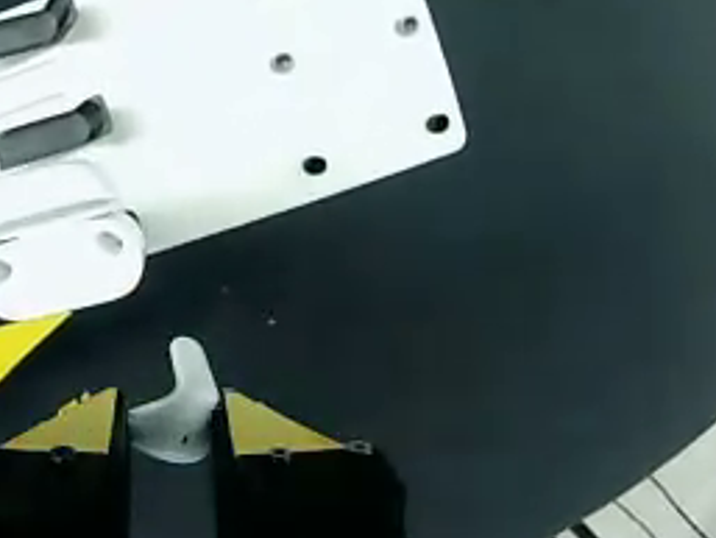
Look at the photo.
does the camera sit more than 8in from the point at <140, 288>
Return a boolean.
true
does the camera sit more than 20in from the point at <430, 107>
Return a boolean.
false
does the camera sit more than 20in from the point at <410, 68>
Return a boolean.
false
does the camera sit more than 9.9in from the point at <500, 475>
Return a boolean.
true
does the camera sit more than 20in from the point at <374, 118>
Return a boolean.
false
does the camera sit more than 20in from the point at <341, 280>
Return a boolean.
false
